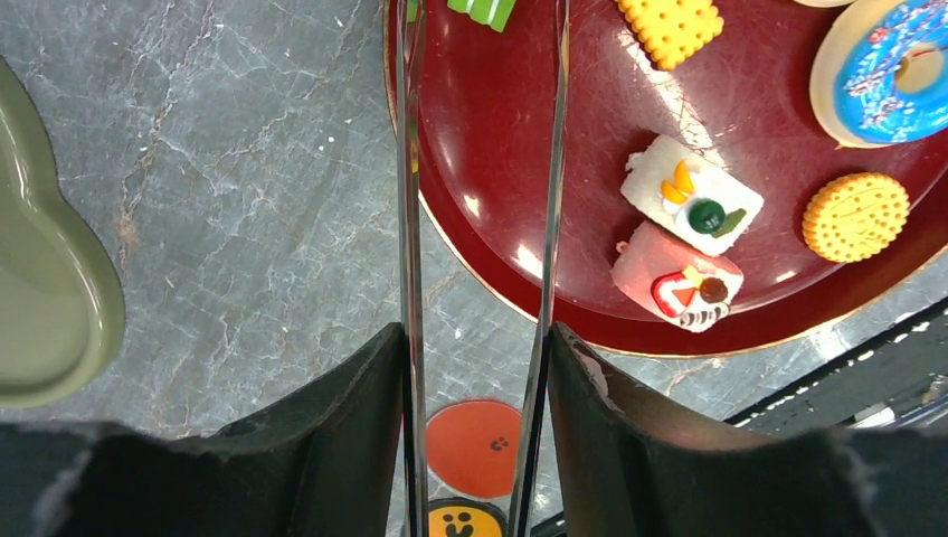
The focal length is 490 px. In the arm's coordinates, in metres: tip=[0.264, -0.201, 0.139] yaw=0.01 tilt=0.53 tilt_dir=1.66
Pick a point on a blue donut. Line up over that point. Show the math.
Blue donut: pixel (890, 116)
Where the gripper would land: (486, 225)
Offset right in the image ≈ 0.177 m
Offset up in the image ≈ 0.058 m
Image right, in the arm's axes = (cos(yaw), sin(yaw)) = (cos(0.01), sin(0.01)) = (1.000, 0.010)
Image up, in the arm's axes = (-sin(yaw), cos(yaw)) = (-0.010, 1.000)
Move = offset right × image right + offset up × image up = 0.177 × (1.000, 0.010) + 0.058 × (-0.010, 1.000) = (0.176, 0.060) m
Goal = tip + move = (0.264, -0.201) + (0.176, 0.060) = (0.440, -0.141) m
Length of the move = √(0.176² + 0.060²) = 0.186 m
Lined up before the move (within 0.02 m)? 0.186 ≥ 0.02, so no
